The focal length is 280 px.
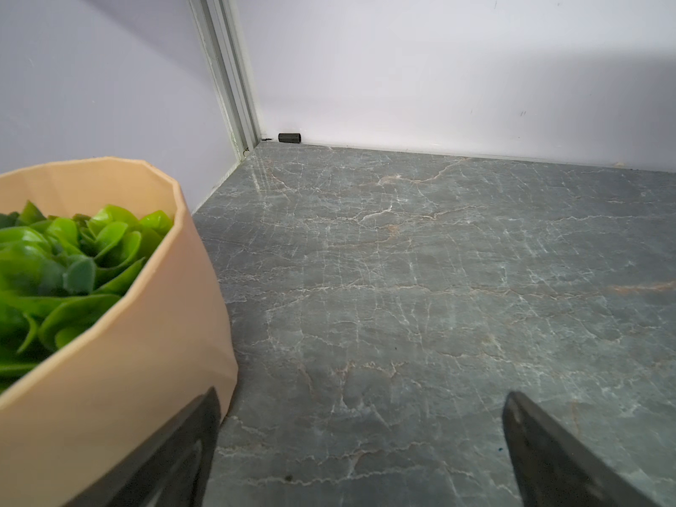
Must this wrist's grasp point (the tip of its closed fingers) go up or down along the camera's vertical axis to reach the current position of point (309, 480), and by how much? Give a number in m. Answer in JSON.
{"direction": "down", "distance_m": 0.065}

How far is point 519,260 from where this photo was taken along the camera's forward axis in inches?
9.72

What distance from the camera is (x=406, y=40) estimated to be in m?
0.346

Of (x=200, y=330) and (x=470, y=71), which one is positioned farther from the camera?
(x=470, y=71)

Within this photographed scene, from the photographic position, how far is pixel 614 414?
16.2 centimetres

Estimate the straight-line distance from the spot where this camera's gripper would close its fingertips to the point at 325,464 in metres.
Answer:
0.090

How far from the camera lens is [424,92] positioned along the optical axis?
14.81 inches

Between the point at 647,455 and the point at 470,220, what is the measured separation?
196mm

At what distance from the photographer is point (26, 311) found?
0.089m

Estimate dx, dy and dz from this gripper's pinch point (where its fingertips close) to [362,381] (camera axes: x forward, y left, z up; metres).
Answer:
(0.094, -0.012, -0.029)

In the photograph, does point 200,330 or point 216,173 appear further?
point 216,173

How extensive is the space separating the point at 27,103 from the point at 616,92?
578mm

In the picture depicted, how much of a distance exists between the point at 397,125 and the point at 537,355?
13.08 inches

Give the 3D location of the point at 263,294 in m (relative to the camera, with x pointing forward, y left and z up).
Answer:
(0.244, 0.062, -0.032)

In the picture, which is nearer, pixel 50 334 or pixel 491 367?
pixel 50 334

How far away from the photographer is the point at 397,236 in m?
0.279

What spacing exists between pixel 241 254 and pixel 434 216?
0.198m

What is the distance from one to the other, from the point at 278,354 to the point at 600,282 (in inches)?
10.36

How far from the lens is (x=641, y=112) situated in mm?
326

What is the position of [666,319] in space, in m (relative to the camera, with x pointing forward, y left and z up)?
(0.198, -0.244, -0.046)

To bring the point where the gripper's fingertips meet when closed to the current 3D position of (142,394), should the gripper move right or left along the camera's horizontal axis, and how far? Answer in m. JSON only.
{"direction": "left", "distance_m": 0.074}

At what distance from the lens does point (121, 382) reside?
9.6cm

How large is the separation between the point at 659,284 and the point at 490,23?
0.984ft

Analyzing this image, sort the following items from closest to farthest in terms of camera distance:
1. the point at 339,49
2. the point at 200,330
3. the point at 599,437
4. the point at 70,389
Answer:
the point at 70,389, the point at 200,330, the point at 599,437, the point at 339,49

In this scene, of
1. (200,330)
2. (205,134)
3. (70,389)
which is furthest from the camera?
(205,134)

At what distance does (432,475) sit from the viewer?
0.152m

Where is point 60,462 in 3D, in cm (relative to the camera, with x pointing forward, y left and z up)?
(9.2, 8.4, -5.9)
